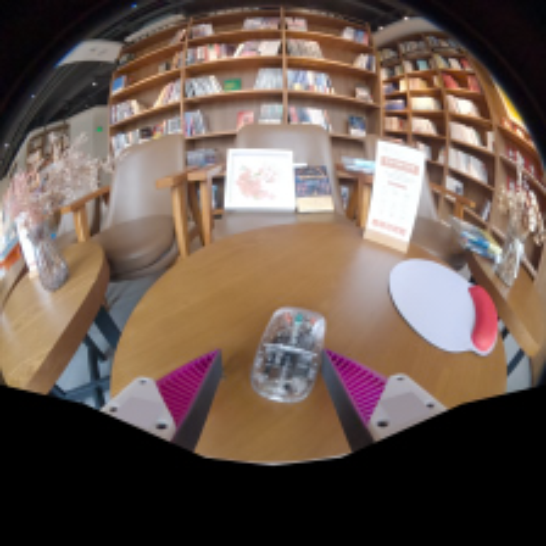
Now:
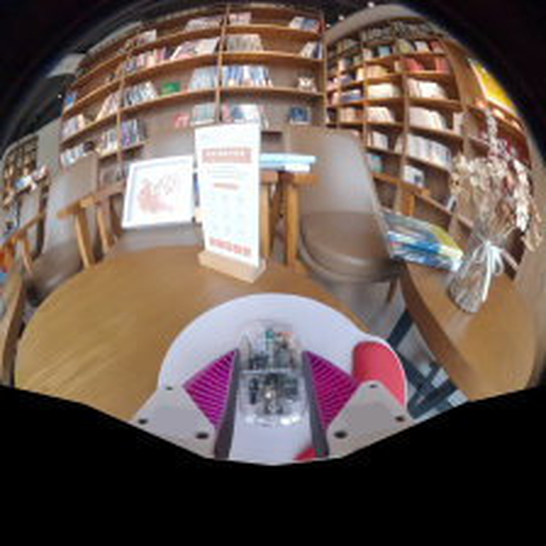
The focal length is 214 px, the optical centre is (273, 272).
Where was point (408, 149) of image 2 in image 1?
[450, 162]
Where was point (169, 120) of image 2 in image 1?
[233, 116]
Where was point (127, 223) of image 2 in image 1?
[229, 204]
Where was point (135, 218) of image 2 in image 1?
[236, 200]
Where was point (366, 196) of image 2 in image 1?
[427, 203]
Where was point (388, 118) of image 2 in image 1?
[431, 130]
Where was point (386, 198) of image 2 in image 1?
hidden
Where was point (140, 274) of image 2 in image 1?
[316, 240]
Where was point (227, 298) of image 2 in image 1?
[398, 260]
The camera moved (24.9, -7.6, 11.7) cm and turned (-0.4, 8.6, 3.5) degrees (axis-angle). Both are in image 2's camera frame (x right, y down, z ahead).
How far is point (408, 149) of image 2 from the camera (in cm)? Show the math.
Match in image 1: (450, 162)
Lens distortion: too large to triangulate
Depth ≈ 161.7 cm
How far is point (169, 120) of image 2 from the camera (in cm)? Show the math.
Match in image 1: (233, 116)
Lens distortion: too large to triangulate
Depth ≈ 139.5 cm
